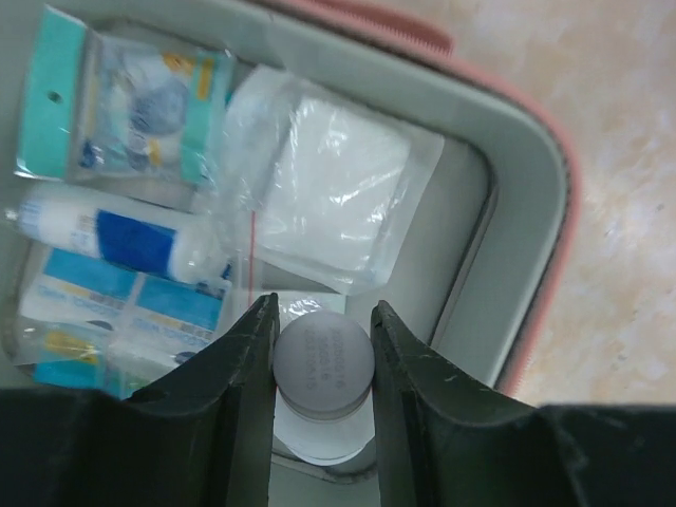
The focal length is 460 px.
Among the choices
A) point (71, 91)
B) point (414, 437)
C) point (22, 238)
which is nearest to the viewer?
point (414, 437)

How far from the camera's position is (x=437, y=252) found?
0.26 metres

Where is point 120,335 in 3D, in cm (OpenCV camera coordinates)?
(-10.8, 4.1, 22.3)

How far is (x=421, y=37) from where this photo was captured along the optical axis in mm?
195

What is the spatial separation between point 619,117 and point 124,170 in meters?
0.27

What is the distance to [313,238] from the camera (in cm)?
23.3

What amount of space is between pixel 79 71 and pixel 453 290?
224mm

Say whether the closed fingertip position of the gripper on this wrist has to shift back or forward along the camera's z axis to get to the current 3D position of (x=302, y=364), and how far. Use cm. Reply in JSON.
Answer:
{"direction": "back", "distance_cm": 2.5}

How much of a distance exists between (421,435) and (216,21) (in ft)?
0.61

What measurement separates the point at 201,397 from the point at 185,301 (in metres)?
0.16

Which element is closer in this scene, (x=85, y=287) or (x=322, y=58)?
(x=322, y=58)

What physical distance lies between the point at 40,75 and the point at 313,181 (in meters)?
0.14

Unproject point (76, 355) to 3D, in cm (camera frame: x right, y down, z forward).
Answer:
(-14.2, 5.5, 24.1)

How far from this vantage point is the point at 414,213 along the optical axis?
255 mm

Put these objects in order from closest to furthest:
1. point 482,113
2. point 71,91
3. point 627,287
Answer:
point 482,113 → point 71,91 → point 627,287

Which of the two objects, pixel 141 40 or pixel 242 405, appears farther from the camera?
pixel 141 40

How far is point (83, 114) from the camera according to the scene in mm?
219

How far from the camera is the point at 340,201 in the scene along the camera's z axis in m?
0.23

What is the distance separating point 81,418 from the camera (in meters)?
0.04

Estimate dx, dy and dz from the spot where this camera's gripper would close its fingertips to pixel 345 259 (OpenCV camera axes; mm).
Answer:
(9, -16, 88)

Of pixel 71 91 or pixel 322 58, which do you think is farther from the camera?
pixel 71 91

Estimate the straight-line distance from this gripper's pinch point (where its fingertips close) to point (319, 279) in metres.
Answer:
0.09

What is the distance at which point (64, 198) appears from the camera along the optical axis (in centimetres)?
19.8

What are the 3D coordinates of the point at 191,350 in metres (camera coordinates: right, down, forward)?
(-0.070, 0.046, 0.217)

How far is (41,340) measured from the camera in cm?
24.1

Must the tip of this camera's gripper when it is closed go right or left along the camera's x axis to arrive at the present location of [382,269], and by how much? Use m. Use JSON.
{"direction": "right", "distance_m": 0.029}

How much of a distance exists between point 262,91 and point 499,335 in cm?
16.1
